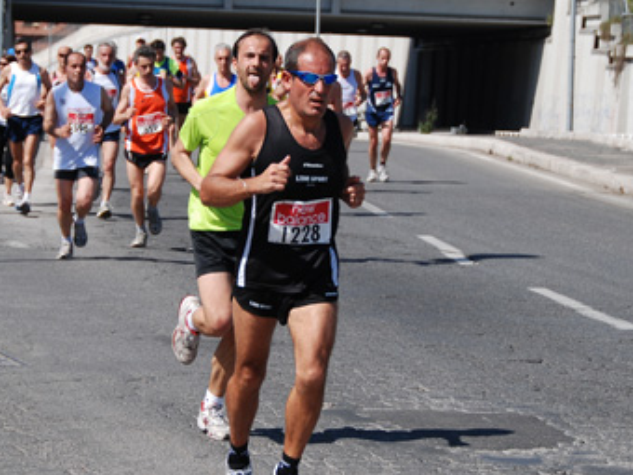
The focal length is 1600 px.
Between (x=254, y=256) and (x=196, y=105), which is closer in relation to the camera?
(x=254, y=256)

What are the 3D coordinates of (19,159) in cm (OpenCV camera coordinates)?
(-343, -90, 1846)

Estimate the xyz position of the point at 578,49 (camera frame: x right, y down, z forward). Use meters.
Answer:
(7.75, -5.57, 47.52)

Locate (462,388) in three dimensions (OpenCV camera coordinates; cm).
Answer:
(81, 84, 895)

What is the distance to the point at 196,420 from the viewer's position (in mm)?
7973

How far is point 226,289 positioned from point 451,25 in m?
44.8

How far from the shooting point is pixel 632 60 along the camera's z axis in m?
43.7

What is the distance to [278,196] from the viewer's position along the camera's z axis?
6099mm

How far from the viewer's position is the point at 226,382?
7.61 meters

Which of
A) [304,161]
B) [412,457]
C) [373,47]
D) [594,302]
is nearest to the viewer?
[304,161]

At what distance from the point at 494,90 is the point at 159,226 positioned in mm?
43056

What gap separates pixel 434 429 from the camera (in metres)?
7.90

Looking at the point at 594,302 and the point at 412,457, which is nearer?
the point at 412,457

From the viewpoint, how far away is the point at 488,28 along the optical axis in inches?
2116

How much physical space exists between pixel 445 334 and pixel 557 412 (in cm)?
245

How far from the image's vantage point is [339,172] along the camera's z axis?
20.5 ft

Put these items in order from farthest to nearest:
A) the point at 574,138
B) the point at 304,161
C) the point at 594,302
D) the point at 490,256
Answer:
the point at 574,138 → the point at 490,256 → the point at 594,302 → the point at 304,161

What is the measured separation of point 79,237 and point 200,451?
7.02m

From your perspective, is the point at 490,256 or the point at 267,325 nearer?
the point at 267,325

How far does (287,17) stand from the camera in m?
51.0

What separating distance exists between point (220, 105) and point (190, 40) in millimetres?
71647

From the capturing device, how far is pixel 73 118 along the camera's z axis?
14086mm

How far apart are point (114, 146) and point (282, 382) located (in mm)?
8110
